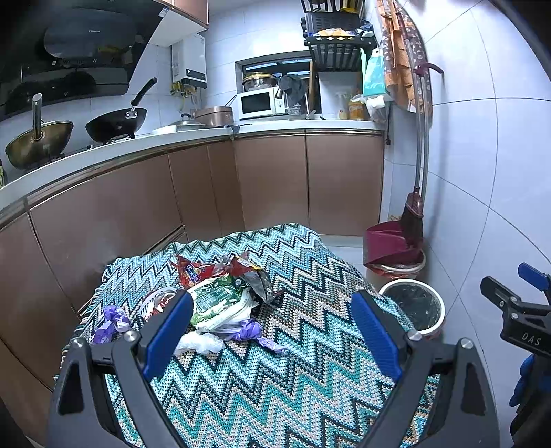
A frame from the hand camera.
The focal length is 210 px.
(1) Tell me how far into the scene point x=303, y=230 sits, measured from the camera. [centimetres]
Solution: 60.0 cm
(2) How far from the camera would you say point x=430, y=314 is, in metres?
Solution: 0.533 m
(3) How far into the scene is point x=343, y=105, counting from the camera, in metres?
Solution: 1.391 m
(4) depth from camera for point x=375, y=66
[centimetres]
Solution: 69.3 cm
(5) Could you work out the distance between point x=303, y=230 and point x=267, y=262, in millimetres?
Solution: 173 mm
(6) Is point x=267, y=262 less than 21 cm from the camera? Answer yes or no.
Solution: no
